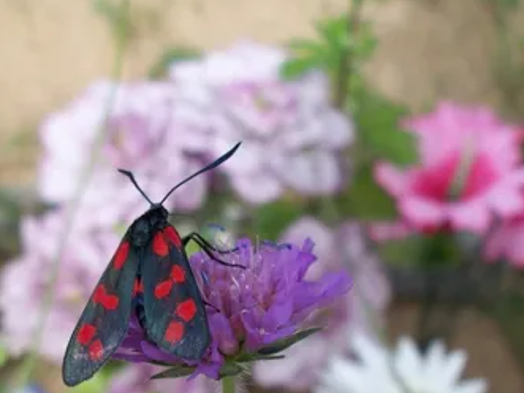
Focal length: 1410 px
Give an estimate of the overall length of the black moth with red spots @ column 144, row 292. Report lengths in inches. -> Around 1.0 in
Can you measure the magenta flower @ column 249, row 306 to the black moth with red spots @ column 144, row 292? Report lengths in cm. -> Around 1.0 cm
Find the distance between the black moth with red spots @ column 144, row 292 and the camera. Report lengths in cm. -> Around 12.8 cm
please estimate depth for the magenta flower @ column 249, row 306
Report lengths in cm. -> Around 12.9 cm
